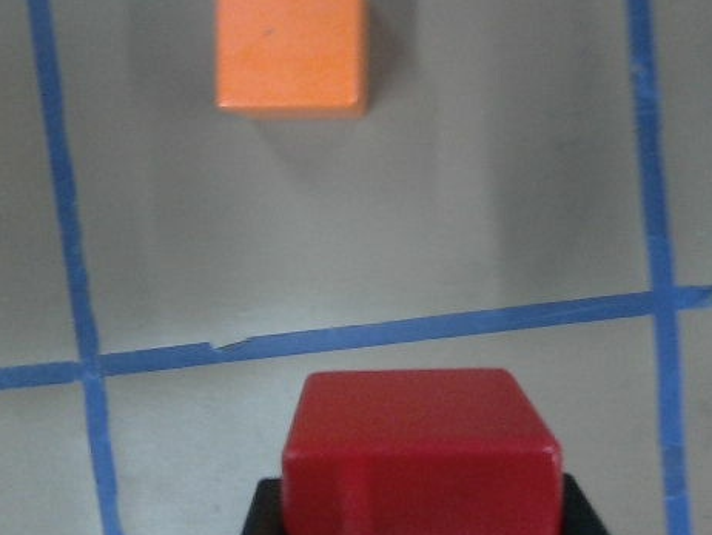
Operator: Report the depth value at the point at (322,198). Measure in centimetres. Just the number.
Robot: 29.9
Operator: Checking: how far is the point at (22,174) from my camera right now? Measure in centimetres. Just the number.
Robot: 30.8
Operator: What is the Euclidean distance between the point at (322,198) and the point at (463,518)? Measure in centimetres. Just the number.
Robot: 18.8
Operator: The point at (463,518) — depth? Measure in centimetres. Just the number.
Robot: 12.9
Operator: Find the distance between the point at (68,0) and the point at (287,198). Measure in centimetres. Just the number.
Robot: 12.3
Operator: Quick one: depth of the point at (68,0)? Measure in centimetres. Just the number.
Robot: 29.7
